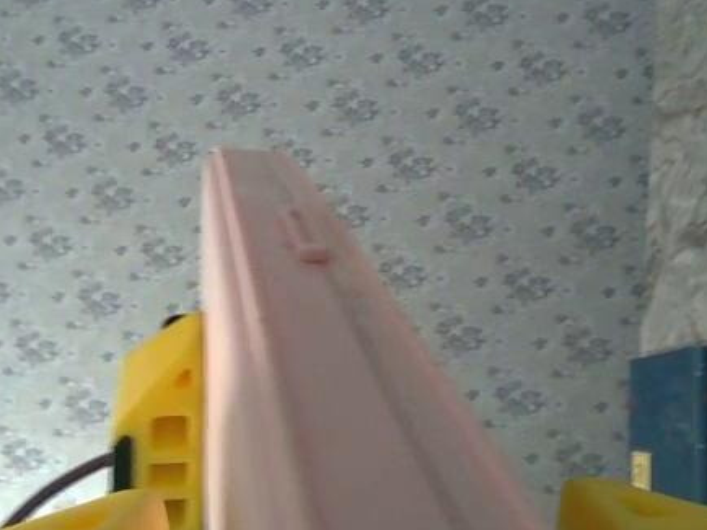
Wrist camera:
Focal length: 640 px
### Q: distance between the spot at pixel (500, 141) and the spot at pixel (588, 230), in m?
Looks like 0.130 metres.

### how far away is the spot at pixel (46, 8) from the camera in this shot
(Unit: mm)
731 millimetres.

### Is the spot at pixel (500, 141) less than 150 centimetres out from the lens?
Yes.

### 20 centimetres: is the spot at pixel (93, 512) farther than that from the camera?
No.

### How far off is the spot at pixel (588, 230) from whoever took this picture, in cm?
Maybe 65.3 centimetres.

